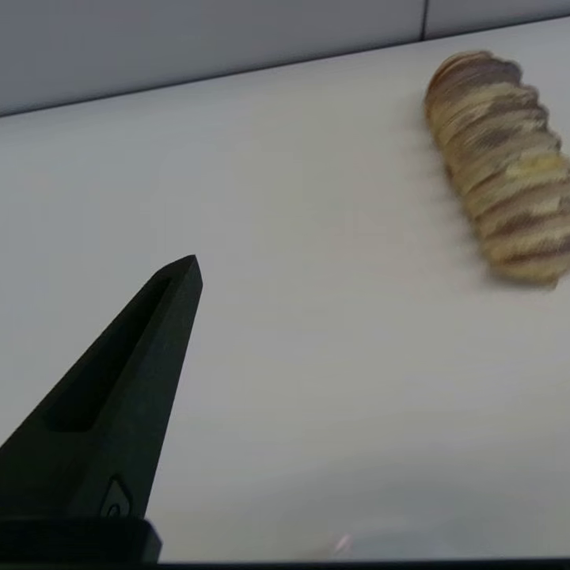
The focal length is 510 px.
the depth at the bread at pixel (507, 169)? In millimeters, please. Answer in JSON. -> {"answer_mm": 285}
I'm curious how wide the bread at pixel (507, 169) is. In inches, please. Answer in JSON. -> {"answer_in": 2.6}
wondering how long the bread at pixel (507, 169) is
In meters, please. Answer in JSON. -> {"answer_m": 0.151}
